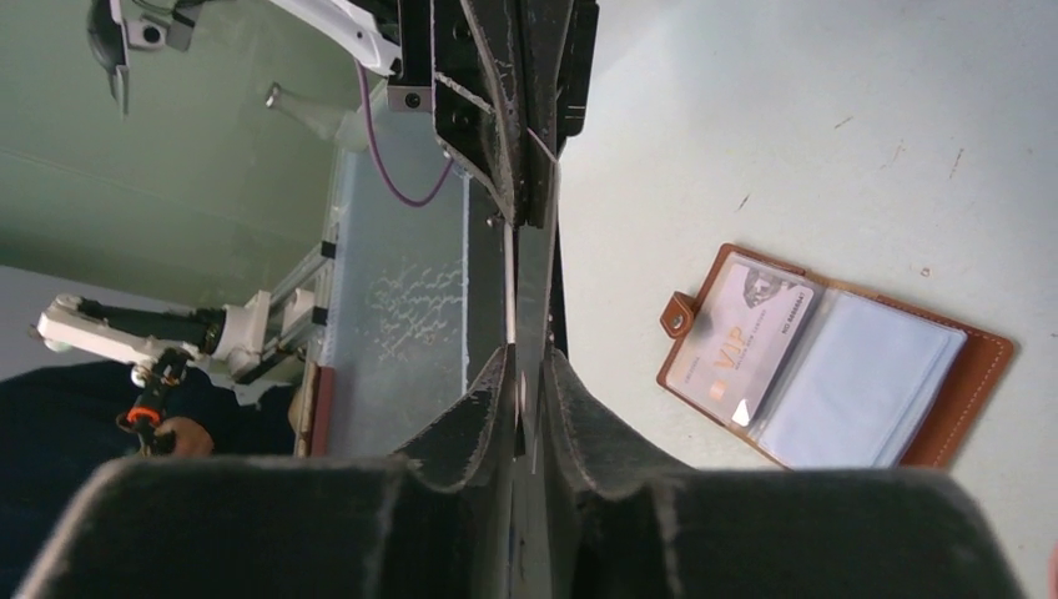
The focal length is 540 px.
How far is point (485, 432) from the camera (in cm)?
8.9
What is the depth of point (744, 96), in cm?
37.4
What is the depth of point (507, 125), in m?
0.150
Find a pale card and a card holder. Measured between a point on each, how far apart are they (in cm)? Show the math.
Pale card: pixel (759, 300), depth ~ 31.6 cm
Card holder: pixel (839, 374), depth ~ 27.4 cm
Offset across the image ~ 4.5 cm
Depth offset = 31.6 - 27.4 = 4.2 cm
Distance = sqrt(offset across the image**2 + depth offset**2) = sqrt(4.5**2 + 4.2**2) = 6.2 cm
